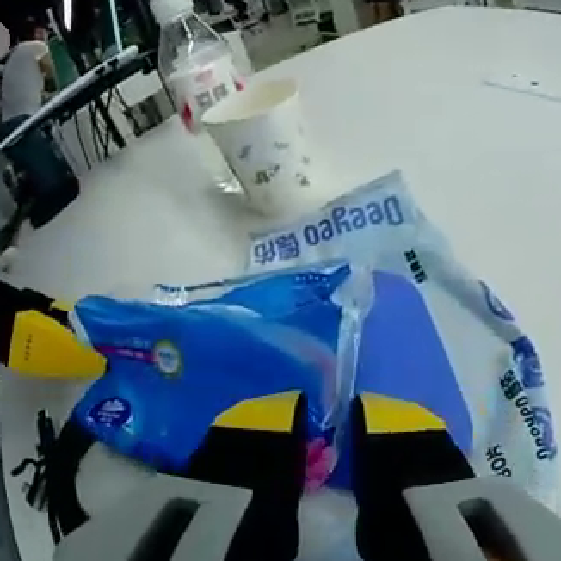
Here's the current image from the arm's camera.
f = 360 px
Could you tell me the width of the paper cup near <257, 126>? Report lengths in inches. 2.2 inches.
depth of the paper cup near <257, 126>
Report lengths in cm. 20.8 centimetres.
